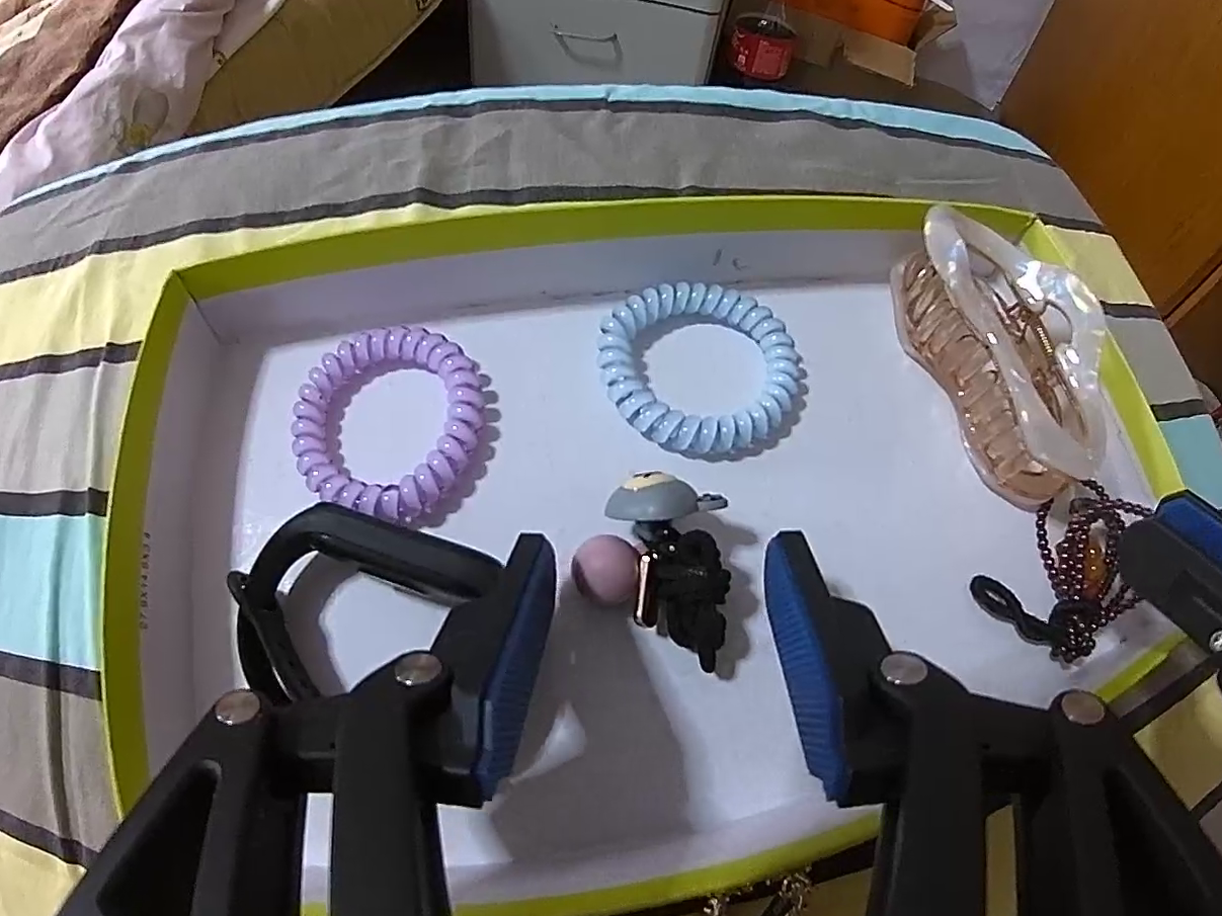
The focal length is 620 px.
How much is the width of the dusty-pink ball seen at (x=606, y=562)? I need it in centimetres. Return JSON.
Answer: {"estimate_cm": 1.4}
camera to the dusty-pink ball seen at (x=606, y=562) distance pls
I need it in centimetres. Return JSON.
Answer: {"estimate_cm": 12.6}
